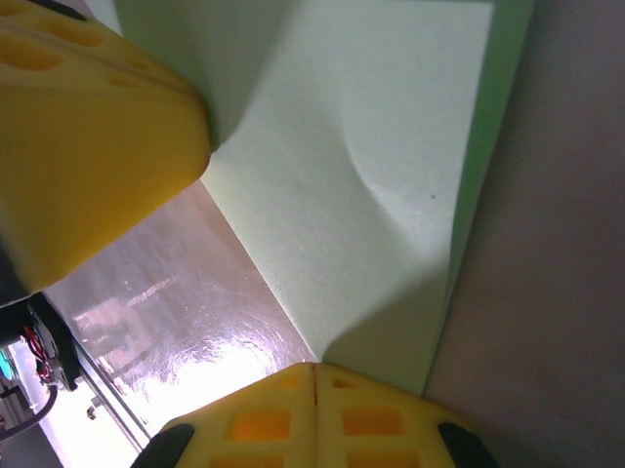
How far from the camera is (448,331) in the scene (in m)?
0.065

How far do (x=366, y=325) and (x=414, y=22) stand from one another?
0.053 metres

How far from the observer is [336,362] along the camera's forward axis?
8.7cm

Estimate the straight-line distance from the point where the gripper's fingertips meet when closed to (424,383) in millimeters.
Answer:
30

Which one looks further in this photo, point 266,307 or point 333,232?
point 266,307

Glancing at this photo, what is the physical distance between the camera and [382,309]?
0.073 metres

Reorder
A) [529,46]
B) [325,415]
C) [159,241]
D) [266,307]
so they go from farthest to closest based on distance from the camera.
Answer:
[159,241] > [266,307] > [325,415] > [529,46]

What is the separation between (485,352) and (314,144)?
46mm

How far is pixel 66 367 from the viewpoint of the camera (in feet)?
0.986

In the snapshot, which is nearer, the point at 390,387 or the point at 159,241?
the point at 390,387

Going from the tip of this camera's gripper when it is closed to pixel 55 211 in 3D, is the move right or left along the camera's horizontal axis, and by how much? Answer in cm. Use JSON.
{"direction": "left", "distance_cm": 4.0}

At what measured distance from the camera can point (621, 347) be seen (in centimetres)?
4.9

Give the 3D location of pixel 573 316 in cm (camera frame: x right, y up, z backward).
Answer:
(3.5, -1.1, -5.1)

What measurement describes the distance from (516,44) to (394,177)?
0.079ft

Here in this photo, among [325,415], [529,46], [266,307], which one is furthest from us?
[266,307]

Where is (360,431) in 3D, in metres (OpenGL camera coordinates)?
(0.009, -0.036, -0.071)

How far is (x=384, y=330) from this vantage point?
74mm

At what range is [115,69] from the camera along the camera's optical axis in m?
0.065

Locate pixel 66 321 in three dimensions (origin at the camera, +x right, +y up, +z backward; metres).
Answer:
(-0.180, -0.061, -0.278)

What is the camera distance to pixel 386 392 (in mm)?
75

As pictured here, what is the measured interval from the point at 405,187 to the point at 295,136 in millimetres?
24

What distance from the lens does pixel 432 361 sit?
0.227 feet

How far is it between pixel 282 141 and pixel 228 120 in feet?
0.056

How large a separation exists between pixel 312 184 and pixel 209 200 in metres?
0.038

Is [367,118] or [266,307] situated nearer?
[367,118]

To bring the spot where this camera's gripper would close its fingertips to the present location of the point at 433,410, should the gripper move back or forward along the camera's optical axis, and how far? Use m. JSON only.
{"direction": "back", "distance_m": 0.026}

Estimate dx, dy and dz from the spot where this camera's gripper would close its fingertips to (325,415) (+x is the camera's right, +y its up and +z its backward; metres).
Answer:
(0.002, 0.004, 0.027)
